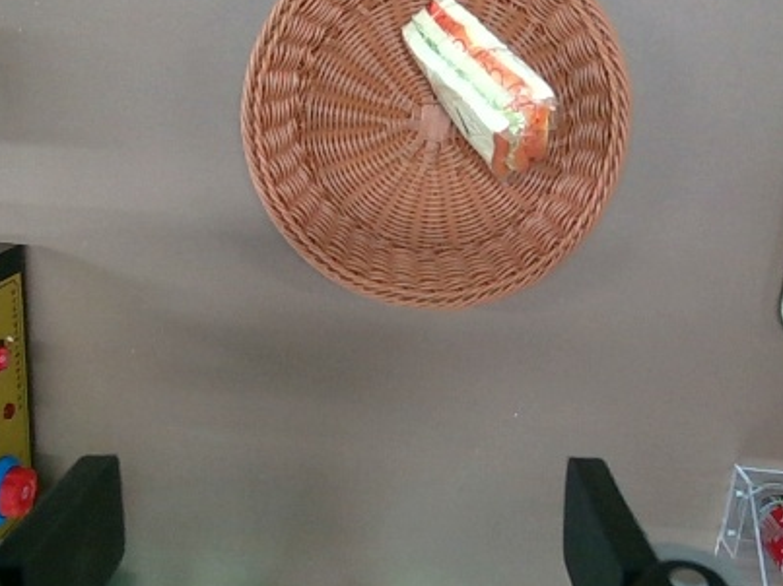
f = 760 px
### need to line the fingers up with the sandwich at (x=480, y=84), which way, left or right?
I'd say right.

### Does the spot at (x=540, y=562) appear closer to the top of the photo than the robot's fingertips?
No.

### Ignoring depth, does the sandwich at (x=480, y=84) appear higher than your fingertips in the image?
Yes.

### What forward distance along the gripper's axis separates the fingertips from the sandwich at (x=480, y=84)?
Around 372 millimetres forward.

